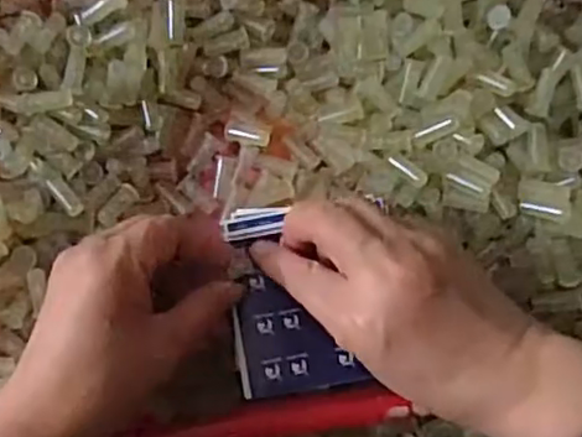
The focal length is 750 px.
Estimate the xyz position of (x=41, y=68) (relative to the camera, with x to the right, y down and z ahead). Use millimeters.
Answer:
(-129, -77, 383)

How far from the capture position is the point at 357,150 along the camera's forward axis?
0.40 m

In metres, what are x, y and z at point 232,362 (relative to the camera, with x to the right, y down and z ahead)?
(-0.031, 0.074, 0.387)

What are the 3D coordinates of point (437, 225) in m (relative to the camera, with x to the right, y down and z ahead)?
(0.078, 0.004, 0.406)

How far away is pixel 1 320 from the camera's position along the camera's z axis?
1.220 ft

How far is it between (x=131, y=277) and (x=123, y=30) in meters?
0.14

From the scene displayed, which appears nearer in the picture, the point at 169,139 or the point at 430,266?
the point at 430,266

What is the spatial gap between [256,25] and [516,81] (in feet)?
0.46

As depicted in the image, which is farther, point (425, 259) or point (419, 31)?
point (419, 31)

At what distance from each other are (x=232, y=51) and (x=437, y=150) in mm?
122

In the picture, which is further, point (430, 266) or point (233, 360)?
point (233, 360)

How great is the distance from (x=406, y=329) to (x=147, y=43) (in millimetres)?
199

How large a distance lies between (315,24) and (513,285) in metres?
0.17

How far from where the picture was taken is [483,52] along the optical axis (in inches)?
15.39

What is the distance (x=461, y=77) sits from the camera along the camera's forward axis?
39.4 cm

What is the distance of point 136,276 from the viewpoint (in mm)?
325

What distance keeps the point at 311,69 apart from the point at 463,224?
11.7cm

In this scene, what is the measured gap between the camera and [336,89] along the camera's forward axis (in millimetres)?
413

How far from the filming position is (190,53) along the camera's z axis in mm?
398

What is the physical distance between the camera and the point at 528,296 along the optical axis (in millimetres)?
393

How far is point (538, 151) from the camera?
384 mm
